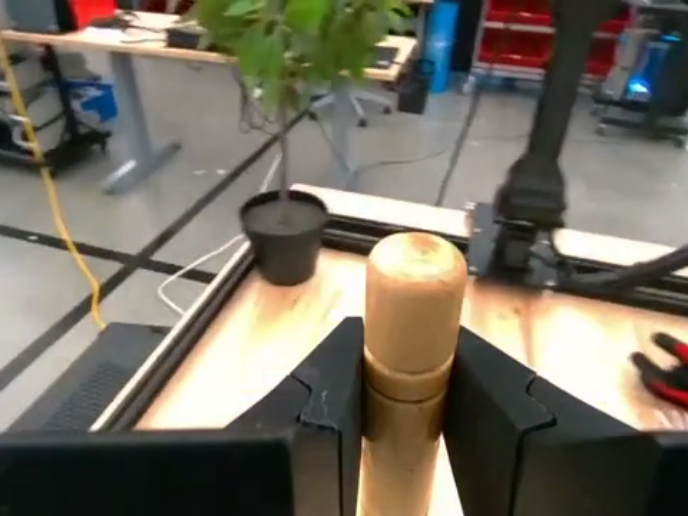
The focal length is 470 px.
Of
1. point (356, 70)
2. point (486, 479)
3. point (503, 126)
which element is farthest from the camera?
point (503, 126)

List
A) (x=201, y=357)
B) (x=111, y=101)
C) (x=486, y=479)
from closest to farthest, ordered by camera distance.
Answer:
1. (x=486, y=479)
2. (x=201, y=357)
3. (x=111, y=101)

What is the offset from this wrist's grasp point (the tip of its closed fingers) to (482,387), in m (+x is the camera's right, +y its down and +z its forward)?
(0.008, 0.000, -0.039)

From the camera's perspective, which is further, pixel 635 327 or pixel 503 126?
pixel 503 126

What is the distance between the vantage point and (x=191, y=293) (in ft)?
6.258

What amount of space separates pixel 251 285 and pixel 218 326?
85 millimetres

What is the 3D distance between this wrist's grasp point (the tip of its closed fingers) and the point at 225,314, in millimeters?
525

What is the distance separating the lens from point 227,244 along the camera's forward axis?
218.6cm

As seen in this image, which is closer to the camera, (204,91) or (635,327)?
(635,327)

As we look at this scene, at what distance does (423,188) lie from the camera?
2.732 meters

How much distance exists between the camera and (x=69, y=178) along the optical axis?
8.667ft

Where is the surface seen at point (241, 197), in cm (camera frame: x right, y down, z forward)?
(-55.9, -33.2, 255.6)

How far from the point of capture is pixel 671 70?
10.886 feet

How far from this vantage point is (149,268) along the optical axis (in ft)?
6.662

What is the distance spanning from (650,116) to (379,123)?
6.925 feet

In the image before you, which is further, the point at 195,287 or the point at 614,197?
the point at 614,197

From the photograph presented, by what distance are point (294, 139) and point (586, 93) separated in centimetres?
288.7

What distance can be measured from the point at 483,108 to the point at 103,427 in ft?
13.167

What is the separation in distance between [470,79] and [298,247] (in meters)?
4.201

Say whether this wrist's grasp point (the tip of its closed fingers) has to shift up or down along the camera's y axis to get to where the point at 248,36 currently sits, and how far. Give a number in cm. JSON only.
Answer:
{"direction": "up", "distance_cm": 22.8}

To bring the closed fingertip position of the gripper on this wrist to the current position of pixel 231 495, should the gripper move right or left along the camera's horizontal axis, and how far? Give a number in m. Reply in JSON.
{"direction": "left", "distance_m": 0.022}

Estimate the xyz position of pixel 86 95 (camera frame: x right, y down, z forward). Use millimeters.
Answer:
(-1658, -1049, 3026)

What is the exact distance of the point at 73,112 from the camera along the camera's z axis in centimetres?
269.6

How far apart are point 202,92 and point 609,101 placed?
3.447 metres

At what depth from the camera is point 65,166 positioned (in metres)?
2.723

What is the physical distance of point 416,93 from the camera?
2.097 m

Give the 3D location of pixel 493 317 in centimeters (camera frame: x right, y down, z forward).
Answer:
(20.0, 7.9, 61.2)
